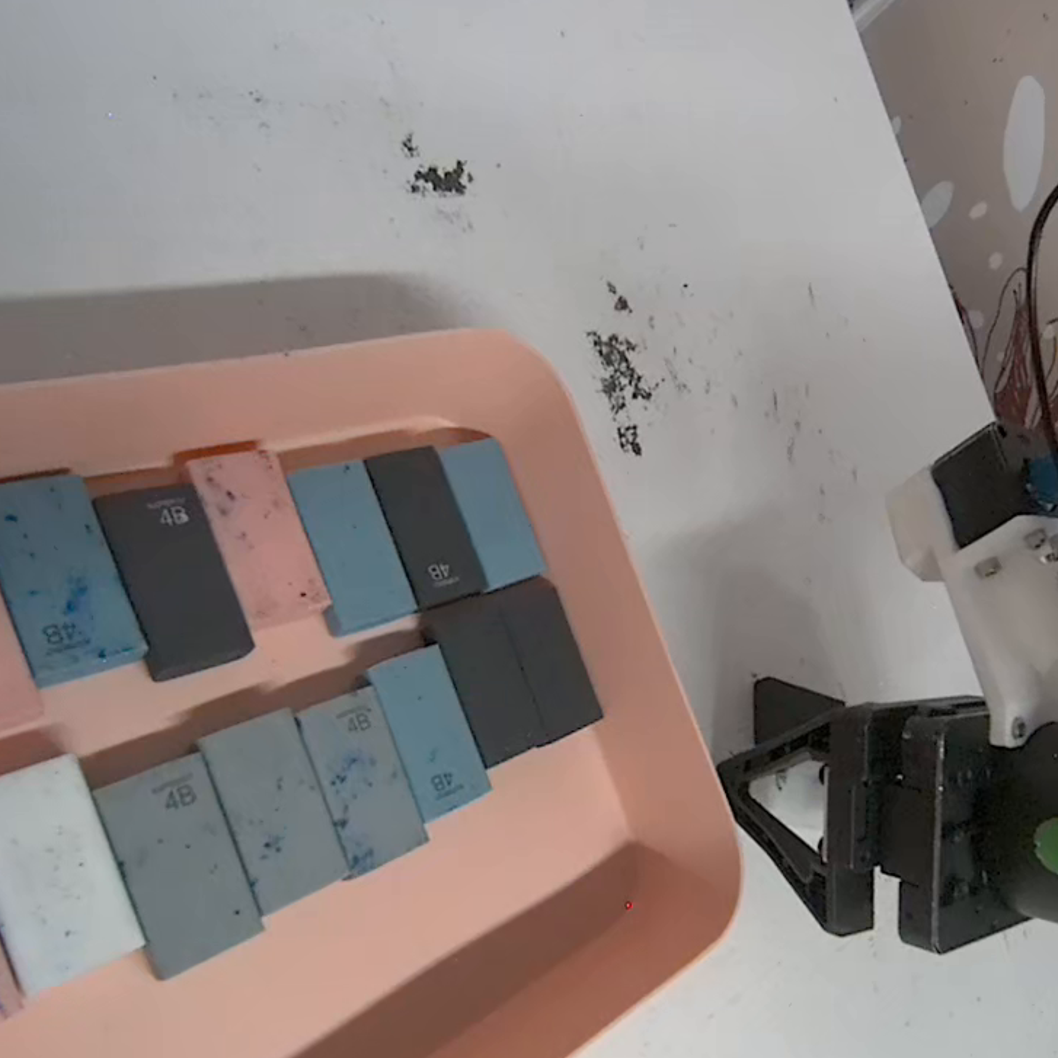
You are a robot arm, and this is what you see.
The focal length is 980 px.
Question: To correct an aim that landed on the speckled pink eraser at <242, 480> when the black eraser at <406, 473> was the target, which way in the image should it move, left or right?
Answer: Right

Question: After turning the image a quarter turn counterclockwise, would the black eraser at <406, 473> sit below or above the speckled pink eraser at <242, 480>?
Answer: Above

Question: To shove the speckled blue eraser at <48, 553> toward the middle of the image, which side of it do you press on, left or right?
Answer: Left

